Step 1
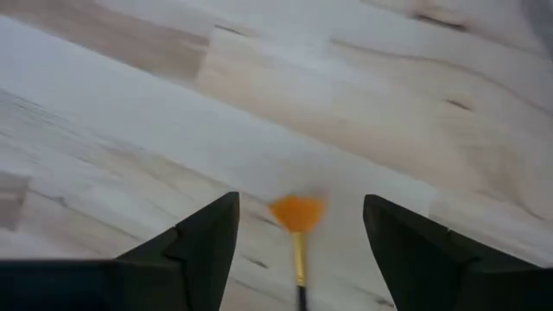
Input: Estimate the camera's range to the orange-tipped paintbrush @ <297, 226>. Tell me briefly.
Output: About 6.5 in.
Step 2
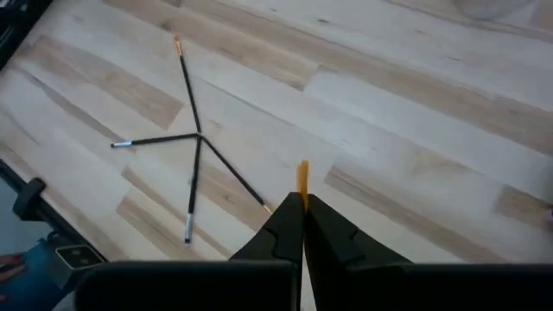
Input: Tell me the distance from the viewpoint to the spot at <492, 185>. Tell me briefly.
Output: Maybe 11.0 in.
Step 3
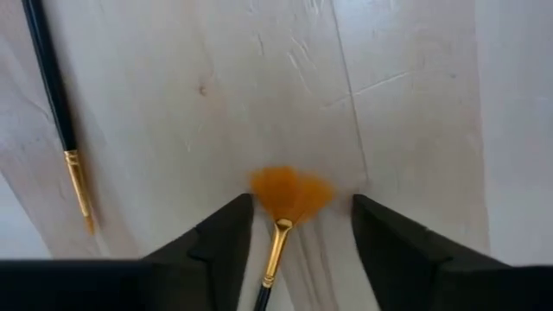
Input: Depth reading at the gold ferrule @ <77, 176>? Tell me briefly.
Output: The camera is 3.9 in from the gold ferrule @ <77, 176>.
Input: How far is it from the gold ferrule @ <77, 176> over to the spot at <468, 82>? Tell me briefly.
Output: Roughly 5.5 in in a straight line.
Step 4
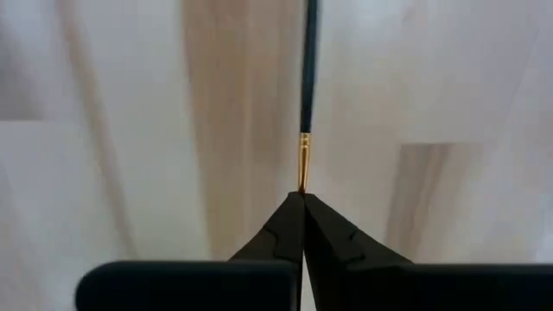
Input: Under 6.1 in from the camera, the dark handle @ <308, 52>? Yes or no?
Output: yes
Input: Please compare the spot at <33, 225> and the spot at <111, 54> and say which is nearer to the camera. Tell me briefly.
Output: It looks like the spot at <111, 54> is nearer.
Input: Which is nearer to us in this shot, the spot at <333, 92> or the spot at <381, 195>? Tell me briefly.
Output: Closer: the spot at <333, 92>
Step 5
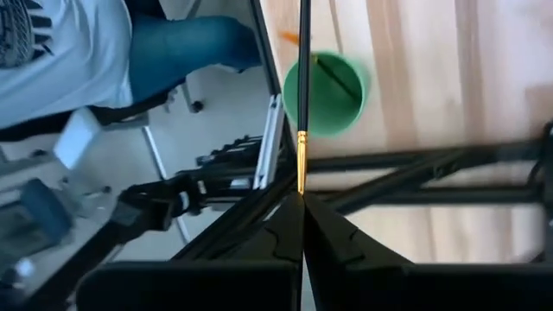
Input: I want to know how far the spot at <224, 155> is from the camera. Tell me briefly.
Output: It's 22.3 in away.
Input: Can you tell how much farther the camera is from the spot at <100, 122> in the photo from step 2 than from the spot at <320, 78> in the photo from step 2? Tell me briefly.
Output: Just about 3.0 in.
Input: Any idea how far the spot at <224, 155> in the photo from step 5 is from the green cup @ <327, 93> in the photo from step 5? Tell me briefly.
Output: ~12.3 in
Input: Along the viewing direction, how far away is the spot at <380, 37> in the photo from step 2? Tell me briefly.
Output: The depth is 13.8 in.
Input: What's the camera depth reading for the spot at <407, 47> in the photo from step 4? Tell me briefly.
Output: It's 4.1 in away.
